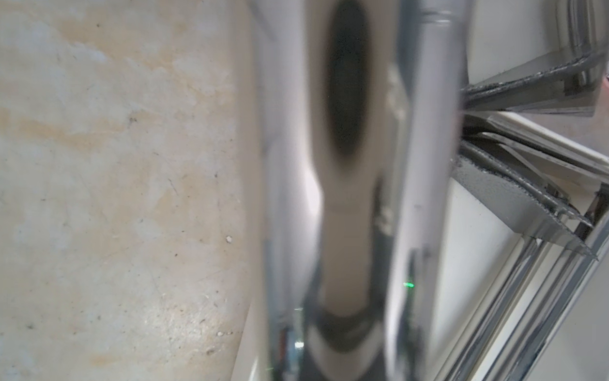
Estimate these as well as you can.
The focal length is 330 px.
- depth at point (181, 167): 0.200m.
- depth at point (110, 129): 0.188m.
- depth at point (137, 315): 0.212m.
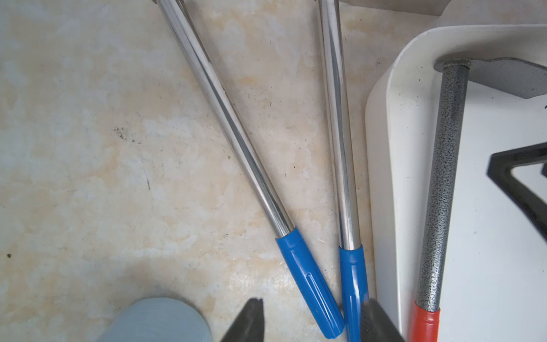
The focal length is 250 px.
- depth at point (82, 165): 0.260m.
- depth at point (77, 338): 0.272m.
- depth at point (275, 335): 0.270m.
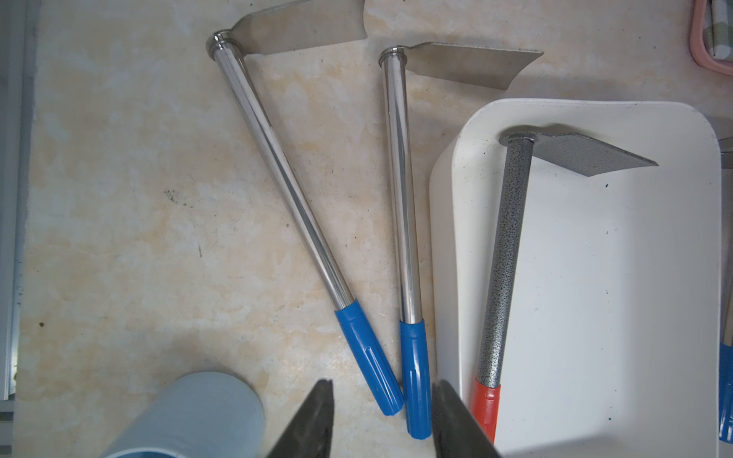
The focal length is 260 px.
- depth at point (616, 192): 0.292m.
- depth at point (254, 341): 0.247m.
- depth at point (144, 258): 0.232m.
